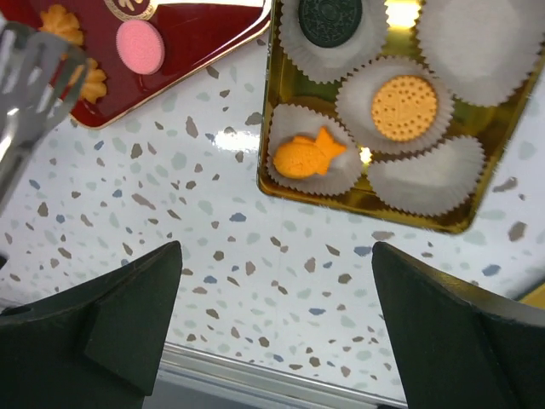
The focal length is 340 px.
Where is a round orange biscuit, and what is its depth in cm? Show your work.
Location: (404, 108)
Opposite edges: (382, 85), (427, 130)
Apparent size = √((427 − 382)² + (130 − 85)²) = 64 px
Actual size ≈ 4.8 cm
Depth = focal length × actual size ÷ apparent size = 340 × 4.8 ÷ 64 = 25.5 cm
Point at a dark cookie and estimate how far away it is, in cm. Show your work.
Location: (328, 21)
Opposite edges: (300, 23), (358, 23)
Apparent size = 358 − 300 = 58 px
Actual size ≈ 4.2 cm
Depth = focal length × actual size ÷ apparent size = 340 × 4.2 ÷ 58 = 24.6 cm
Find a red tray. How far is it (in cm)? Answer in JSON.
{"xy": [199, 31], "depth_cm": 28.0}
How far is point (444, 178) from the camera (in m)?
0.271
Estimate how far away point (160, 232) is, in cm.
39.8
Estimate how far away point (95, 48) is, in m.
0.309
